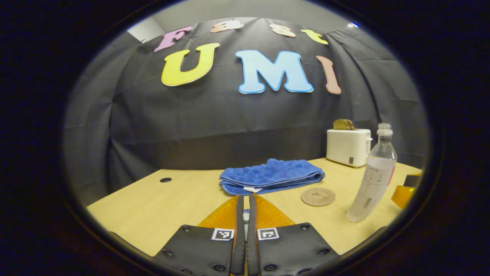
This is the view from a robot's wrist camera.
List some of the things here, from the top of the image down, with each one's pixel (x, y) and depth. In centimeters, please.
blue letter M: [253, 61]; 51.9 cm
yellow letter U: [172, 75]; 47.9 cm
brown letter I: [332, 86]; 53.7 cm
blue towel: [275, 175]; 38.7 cm
round wooden coaster: [314, 196]; 26.0 cm

